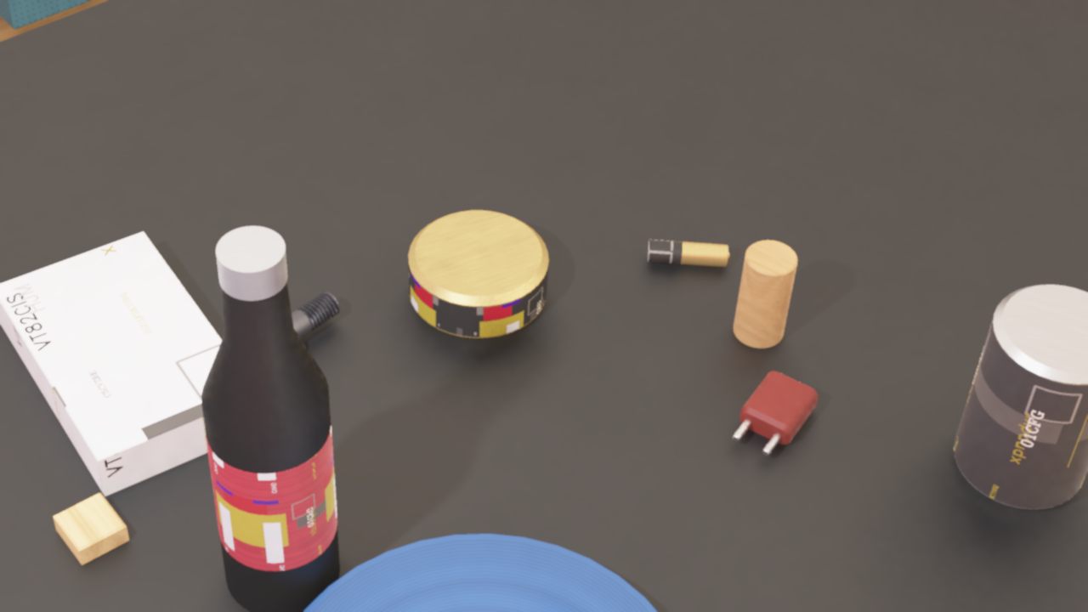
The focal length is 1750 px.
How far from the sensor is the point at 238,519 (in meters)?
0.853

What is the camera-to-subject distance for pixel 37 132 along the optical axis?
1.177 m

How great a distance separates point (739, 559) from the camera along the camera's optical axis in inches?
37.17

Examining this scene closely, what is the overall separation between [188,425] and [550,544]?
210 millimetres

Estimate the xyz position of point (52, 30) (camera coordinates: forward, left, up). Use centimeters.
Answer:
(126.0, 35.4, 19.9)

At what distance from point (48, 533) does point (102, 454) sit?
51 millimetres

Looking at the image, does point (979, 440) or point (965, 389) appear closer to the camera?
point (979, 440)

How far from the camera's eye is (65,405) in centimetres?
96.2

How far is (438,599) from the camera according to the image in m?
0.906

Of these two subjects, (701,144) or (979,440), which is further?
(701,144)

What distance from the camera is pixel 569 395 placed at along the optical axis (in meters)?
1.025

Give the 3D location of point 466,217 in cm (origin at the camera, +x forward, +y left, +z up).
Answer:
(108.1, 4.8, 5.5)

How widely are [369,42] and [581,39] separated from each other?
15.5 centimetres

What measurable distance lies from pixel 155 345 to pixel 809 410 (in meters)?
0.377

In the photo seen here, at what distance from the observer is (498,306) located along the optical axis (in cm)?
103.4

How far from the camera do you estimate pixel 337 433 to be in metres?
0.997

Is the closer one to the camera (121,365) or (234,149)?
(121,365)
